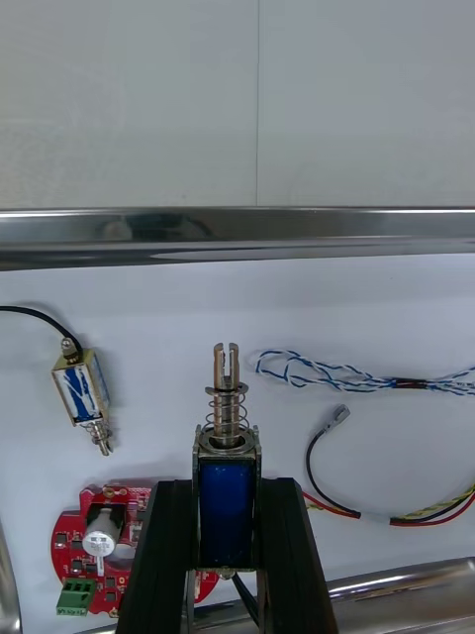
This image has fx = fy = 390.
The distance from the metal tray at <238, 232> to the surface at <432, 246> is 107mm.
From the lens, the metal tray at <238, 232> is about 146mm away.
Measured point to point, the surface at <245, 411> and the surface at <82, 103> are 156mm apart.
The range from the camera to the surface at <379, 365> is 208mm.
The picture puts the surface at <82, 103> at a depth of 150mm.
